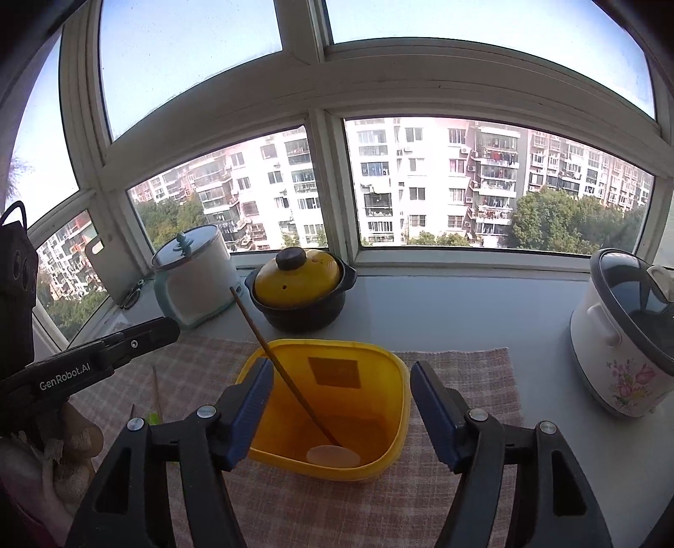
Give the true size of the yellow lid located at (295, 278) along its longest axis. In centimeters, please.
14.5
